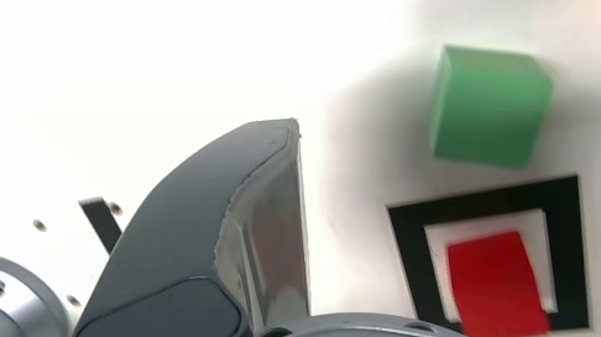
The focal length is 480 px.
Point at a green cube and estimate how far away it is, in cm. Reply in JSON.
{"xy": [492, 94], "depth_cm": 19.0}
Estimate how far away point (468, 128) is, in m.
0.199
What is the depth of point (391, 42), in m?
0.228
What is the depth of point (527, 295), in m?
0.230
